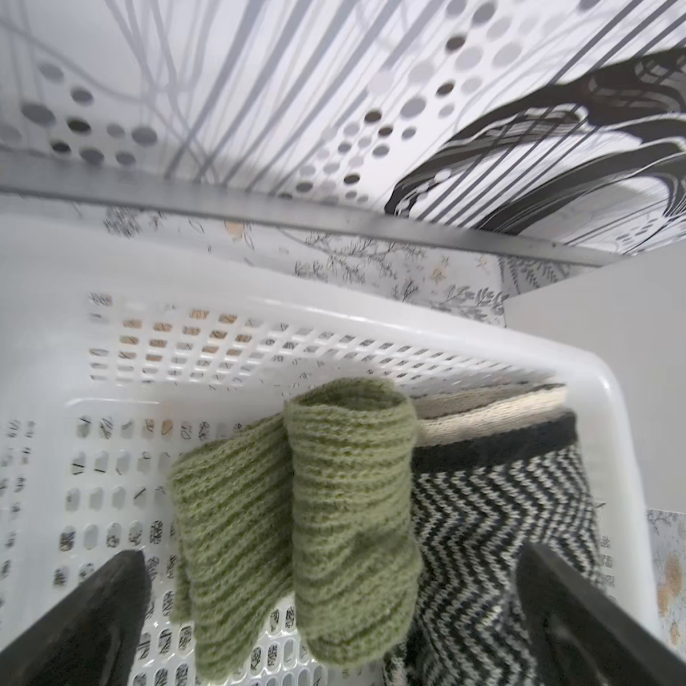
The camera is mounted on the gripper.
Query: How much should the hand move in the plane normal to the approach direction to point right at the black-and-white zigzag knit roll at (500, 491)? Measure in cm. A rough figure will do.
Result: 9 cm to the right, then 7 cm down
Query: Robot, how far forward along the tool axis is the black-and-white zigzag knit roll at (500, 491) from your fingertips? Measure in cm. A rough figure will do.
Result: 9 cm
